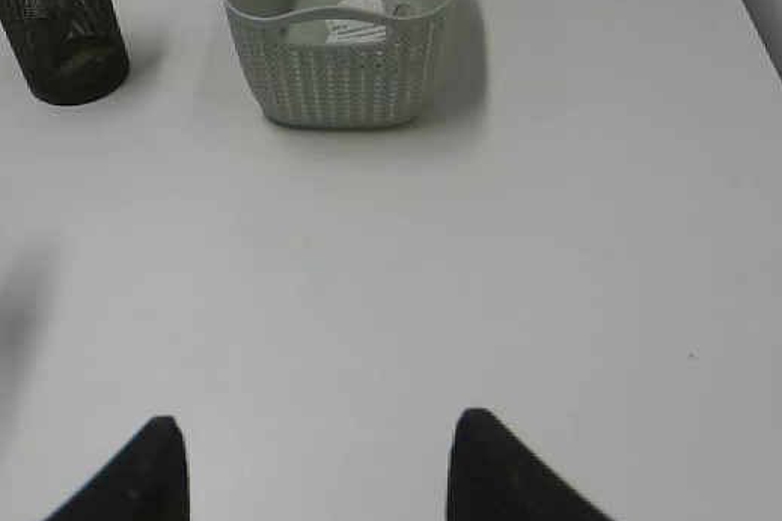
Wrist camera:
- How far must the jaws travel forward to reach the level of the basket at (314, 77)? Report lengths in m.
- Approximately 0.40 meters
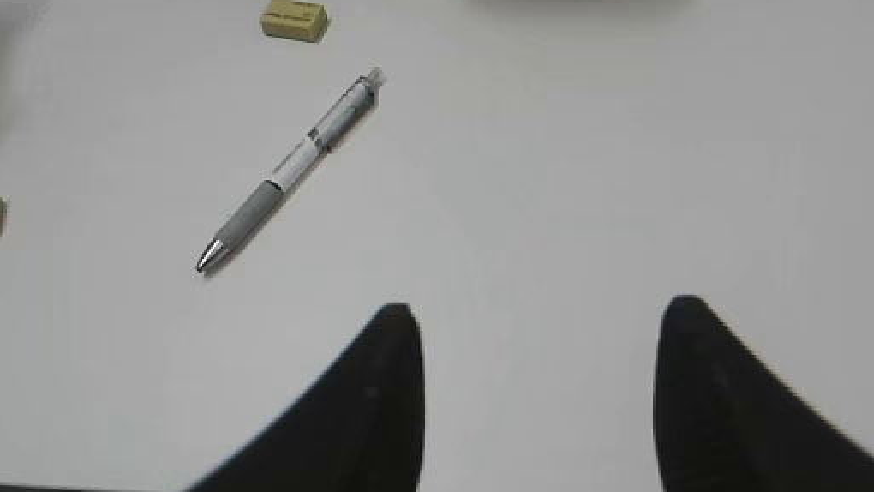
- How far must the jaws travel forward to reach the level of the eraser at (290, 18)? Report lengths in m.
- Approximately 0.39 meters
